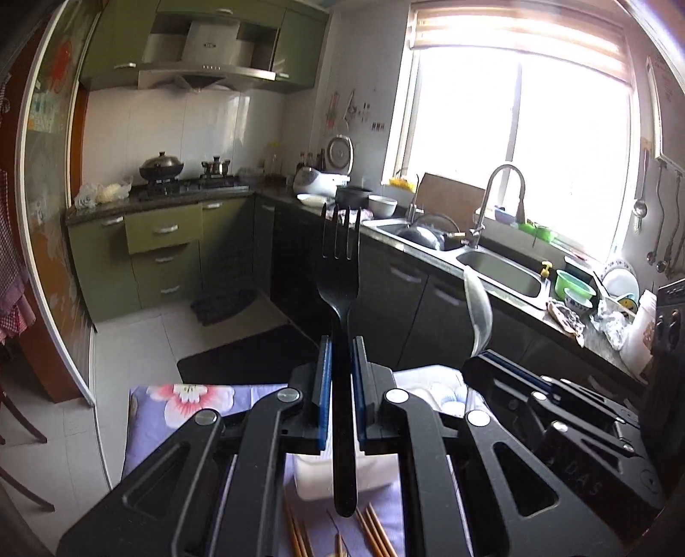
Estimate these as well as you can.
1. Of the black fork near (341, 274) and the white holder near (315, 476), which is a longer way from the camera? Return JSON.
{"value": "white holder"}
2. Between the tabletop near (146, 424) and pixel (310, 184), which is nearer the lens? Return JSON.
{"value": "tabletop near (146, 424)"}
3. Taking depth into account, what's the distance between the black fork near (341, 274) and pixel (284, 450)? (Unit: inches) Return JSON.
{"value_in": 3.8}
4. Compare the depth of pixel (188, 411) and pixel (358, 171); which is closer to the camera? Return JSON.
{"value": "pixel (188, 411)"}
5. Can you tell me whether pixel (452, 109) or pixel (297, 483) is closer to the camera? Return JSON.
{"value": "pixel (297, 483)"}
